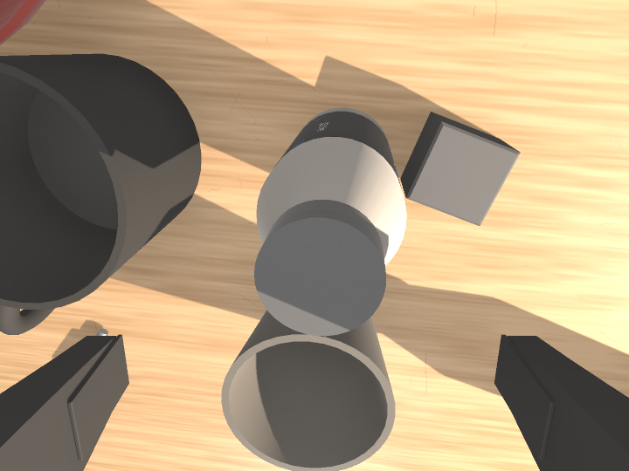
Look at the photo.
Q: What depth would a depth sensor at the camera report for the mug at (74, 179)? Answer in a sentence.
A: The distance from the camera to the mug at (74, 179) is 24.1 cm.
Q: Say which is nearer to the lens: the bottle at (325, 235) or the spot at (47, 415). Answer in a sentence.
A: Comparing the bottle at (325, 235) with the spot at (47, 415), the nearer to the camera is the spot at (47, 415).
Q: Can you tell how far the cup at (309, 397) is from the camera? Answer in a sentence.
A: The distance between the camera and the cup at (309, 397) comes out to 22.4 cm.
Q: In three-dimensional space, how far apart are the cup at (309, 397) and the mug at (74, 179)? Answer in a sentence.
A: The distance of the cup at (309, 397) from the mug at (74, 179) is about 16.2 cm.
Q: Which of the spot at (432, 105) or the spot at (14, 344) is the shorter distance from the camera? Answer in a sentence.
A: Comparing the spot at (432, 105) and the spot at (14, 344), the smaller distance from the camera belongs to the spot at (432, 105).
